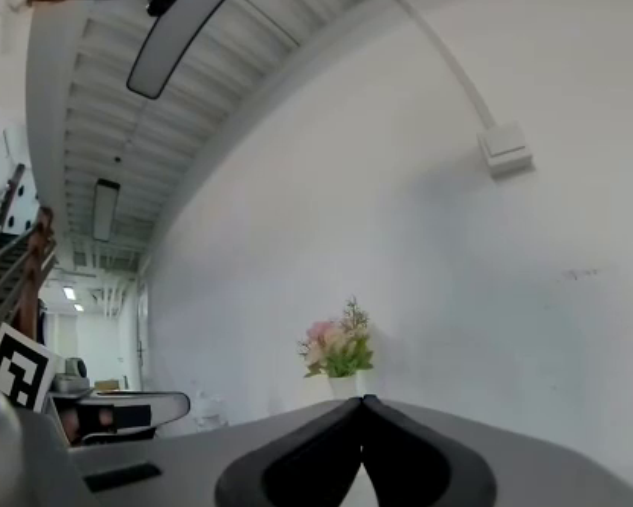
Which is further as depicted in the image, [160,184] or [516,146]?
[160,184]

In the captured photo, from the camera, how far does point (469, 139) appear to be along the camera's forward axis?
41.1 centimetres

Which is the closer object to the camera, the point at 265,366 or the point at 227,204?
the point at 265,366

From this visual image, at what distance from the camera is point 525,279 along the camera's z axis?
290 millimetres

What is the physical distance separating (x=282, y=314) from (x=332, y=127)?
0.619 metres

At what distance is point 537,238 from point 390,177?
0.352 m

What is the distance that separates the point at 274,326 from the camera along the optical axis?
2.347ft

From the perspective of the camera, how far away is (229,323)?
0.927 metres

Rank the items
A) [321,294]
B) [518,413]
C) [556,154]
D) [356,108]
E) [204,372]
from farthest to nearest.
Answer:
[204,372] → [356,108] → [321,294] → [556,154] → [518,413]

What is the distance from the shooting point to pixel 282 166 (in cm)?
86.7

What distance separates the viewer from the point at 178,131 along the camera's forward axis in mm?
1655

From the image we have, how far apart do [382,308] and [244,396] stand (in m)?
0.680

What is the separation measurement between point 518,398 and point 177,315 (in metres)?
1.786

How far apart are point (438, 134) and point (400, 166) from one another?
118 mm

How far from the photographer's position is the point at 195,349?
1169 mm

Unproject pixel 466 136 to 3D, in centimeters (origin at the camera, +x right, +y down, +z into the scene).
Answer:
(31.4, -27.1, 41.6)

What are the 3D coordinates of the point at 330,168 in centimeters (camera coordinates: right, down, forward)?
(3.8, -25.6, 68.0)

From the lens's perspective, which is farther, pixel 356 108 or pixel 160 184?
pixel 160 184

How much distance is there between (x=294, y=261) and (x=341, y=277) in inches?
7.46

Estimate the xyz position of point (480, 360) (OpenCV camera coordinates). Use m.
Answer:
(0.286, 0.186, 0.312)

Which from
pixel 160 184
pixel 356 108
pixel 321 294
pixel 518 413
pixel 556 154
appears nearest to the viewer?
pixel 518 413

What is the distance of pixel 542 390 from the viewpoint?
22.2 cm

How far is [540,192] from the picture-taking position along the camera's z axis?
0.295 metres
